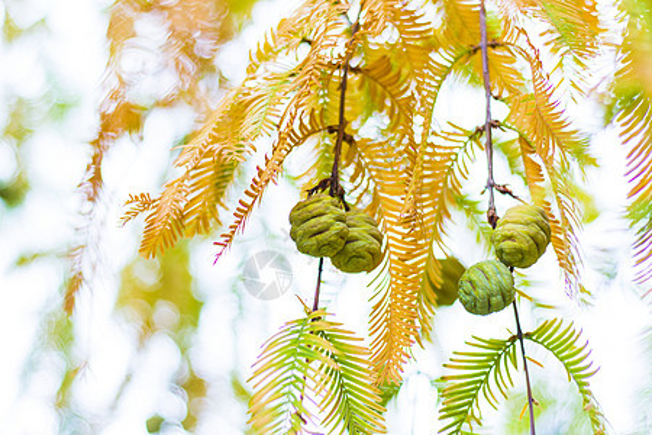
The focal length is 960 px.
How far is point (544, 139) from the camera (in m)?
0.34
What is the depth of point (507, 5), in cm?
33.3
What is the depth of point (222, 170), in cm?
34.8
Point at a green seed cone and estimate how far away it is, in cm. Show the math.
Pixel: (360, 244)
Edge pixels: (354, 273), (365, 213)
Size in the image = √((365 - 354)² + (273 - 213)²) = 61 px
Real size ≈ 2.0 cm
Distance from the camera = focal length · real size / size in the image = 960 · 2.0 / 61 = 31.5 cm
